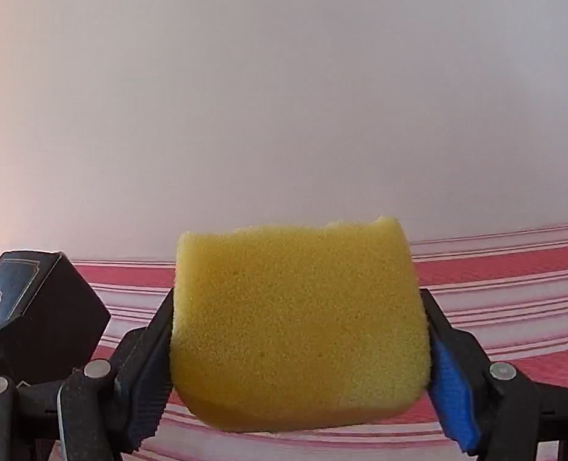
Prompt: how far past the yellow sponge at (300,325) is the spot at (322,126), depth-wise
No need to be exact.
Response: 326 millimetres

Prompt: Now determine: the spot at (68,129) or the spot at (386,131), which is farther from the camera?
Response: the spot at (68,129)

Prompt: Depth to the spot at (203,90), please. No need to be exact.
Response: 419 millimetres

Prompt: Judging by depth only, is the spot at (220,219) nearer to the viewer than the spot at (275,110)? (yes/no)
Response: no

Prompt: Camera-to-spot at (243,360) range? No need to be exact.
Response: 81 millimetres

